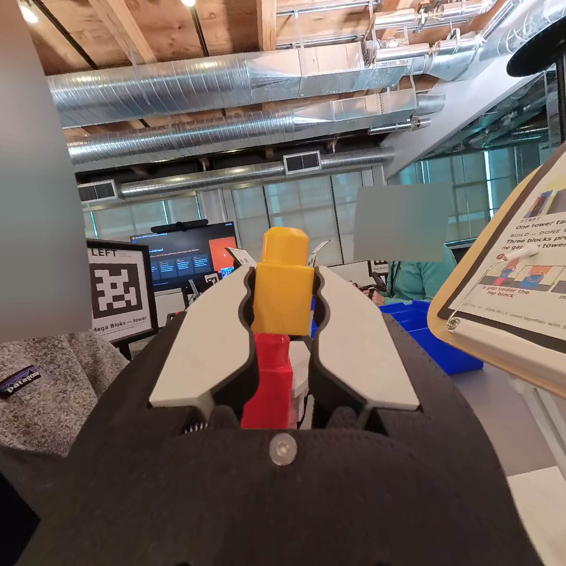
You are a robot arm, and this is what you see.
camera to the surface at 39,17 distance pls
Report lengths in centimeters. 202.2 centimeters
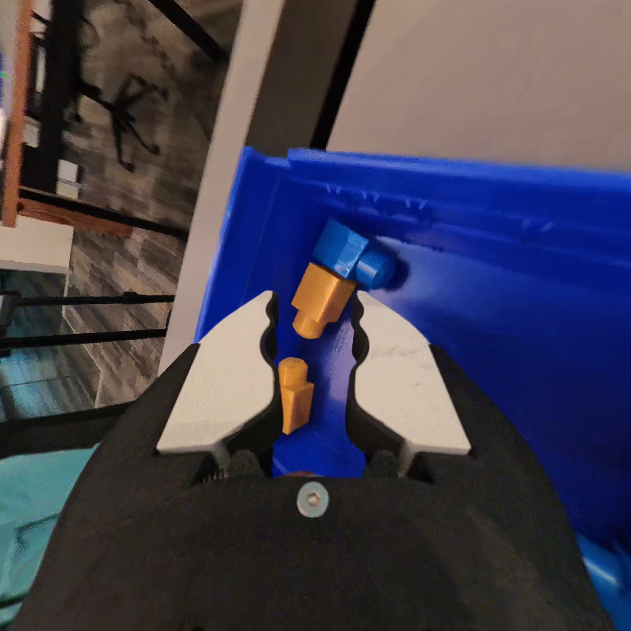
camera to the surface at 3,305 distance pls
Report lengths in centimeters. 66.3 centimeters
